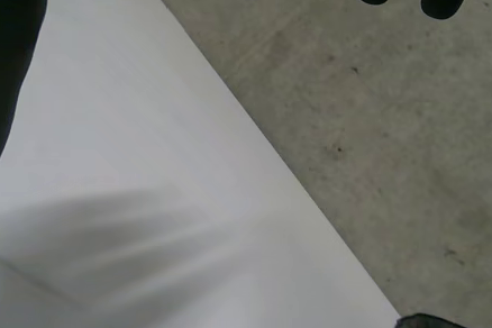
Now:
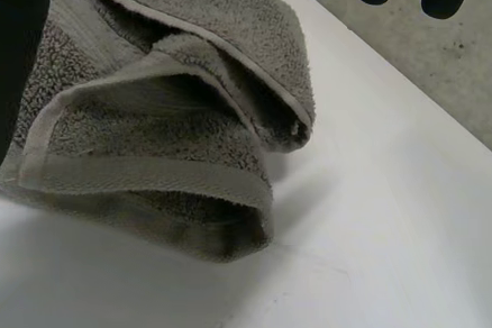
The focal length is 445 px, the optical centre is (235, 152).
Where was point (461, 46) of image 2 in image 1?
[339, 149]
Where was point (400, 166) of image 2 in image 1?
[241, 244]
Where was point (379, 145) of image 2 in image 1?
[225, 219]
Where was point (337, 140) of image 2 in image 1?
[178, 205]
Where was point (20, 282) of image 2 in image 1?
out of view
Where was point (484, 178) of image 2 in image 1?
[333, 274]
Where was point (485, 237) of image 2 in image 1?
out of view
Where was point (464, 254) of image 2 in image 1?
out of view
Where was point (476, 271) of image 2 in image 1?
out of view
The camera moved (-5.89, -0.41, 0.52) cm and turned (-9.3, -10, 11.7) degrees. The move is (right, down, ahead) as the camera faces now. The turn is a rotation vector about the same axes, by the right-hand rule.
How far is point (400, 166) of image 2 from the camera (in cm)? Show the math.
In image 1: (241, 244)
Lens distortion: small
With the camera's turn undone = (241, 244) rotated by (9.3, 10, -11.7) degrees = (330, 161)
Parallax in x = 330 - 400 = -70 px
Pixels from centre = 330 - 235 = 95 px
Depth = (focal length × move right - pixels from centre × move ahead) / parallax = (445 × (-5.89) - 95 × 0.52) / (-70) = (-2621.05 - 49.4) / (-70) = -2670.45 / (-70) = 38.1 cm
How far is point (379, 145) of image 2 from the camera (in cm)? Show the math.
In image 1: (225, 219)
Lens distortion: small
With the camera's turn undone = (225, 219) rotated by (9.3, 10, -11.7) degrees = (309, 140)
Parallax in x = 309 - 379 = -70 px
Pixels from centre = 309 - 235 = 74 px
Depth = (focal length × move right - pixels from centre × move ahead) / parallax = (445 × (-5.89) - 74 × 0.52) / (-70) = (-2621.05 - 38.48) / (-70) = -2659.53 / (-70) = 38.0 cm
